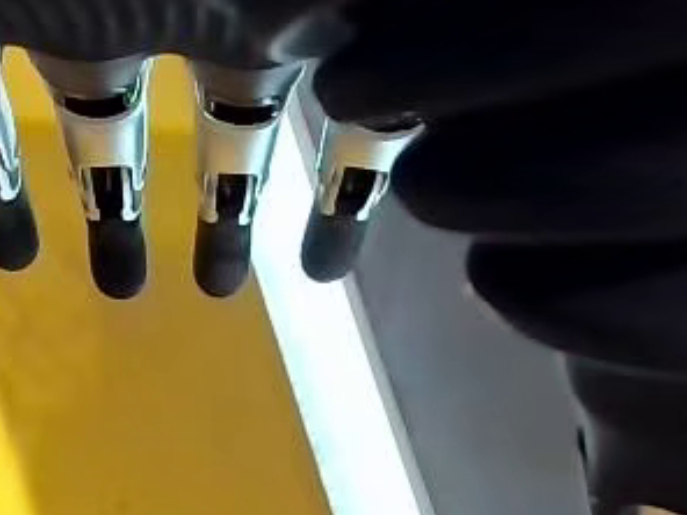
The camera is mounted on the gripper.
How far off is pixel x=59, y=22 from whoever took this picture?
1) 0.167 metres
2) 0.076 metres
2

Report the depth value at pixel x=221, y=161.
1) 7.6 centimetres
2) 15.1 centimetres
2

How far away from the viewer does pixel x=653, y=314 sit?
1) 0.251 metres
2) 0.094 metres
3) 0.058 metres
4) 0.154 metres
3

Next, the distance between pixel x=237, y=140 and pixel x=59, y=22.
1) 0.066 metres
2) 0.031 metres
1

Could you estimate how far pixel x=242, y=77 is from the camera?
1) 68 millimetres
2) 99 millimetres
2

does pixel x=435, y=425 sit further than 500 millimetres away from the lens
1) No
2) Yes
2

